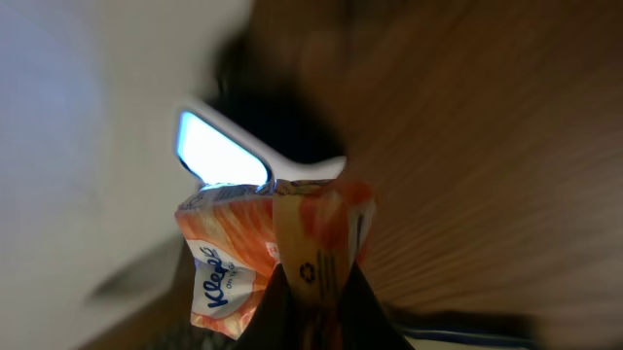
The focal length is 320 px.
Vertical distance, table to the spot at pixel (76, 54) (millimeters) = 140
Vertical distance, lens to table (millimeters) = 203
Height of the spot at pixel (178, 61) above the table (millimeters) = 67
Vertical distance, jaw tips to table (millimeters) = 153
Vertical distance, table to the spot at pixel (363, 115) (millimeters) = 0
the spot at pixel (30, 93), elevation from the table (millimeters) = 168
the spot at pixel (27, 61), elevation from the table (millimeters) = 165
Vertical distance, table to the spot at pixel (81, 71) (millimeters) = 138
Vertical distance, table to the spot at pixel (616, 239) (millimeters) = 0
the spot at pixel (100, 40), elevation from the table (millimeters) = 125
